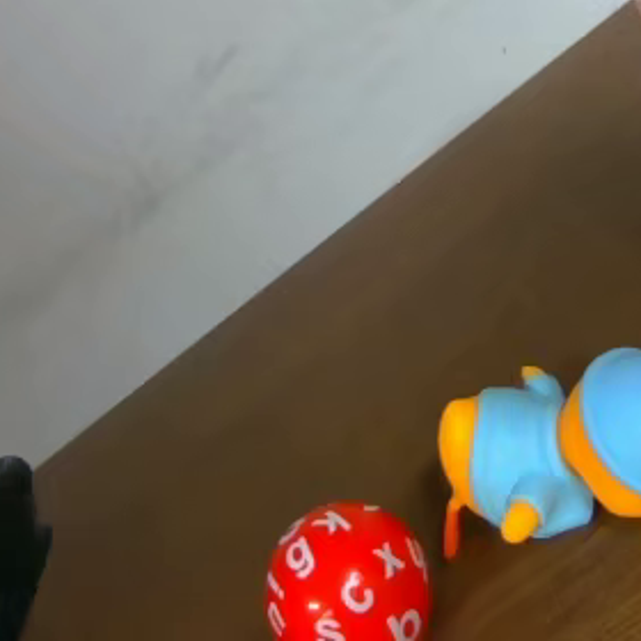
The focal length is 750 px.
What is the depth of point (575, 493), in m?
0.274
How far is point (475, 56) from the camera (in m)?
0.608
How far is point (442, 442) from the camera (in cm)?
29.9
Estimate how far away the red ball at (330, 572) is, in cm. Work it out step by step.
Real size ≈ 5.9 cm
Edges: (268, 572), (426, 572)
Size in pixels = 426 − 268 = 158 px
Depth = focal length × real size ÷ size in pixels = 750 × 5.9 ÷ 158 = 28.0 cm
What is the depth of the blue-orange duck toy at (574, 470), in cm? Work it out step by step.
Real size ≈ 5.5 cm
Edges: (556, 382), (585, 523)
Size in pixels = √((585 − 556)² + (523 − 382)²) = 144 px
Depth = focal length × real size ÷ size in pixels = 750 × 5.5 ÷ 144 = 28.6 cm
